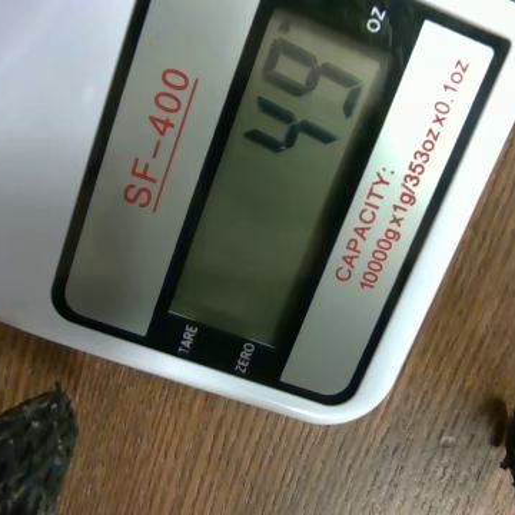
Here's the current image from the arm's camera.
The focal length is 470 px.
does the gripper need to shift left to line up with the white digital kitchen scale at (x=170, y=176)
Yep.
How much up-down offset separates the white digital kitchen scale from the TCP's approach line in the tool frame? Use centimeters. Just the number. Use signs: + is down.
-5.1
